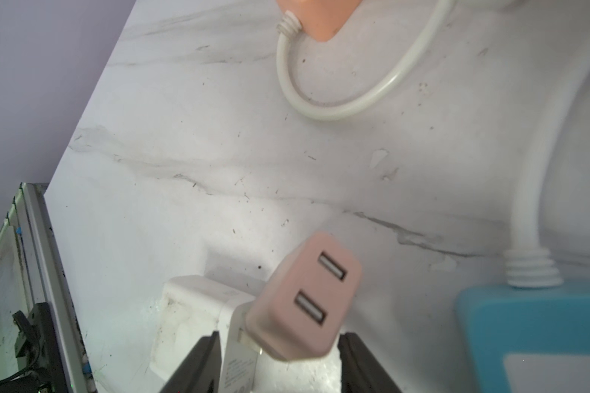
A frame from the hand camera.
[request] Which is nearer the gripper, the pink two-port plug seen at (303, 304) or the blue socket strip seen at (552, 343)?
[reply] the pink two-port plug
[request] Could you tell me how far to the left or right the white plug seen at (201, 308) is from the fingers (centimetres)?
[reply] left by 4.2cm
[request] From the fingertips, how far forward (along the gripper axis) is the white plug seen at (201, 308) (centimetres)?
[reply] 3.6cm
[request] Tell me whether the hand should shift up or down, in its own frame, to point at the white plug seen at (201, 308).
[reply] down
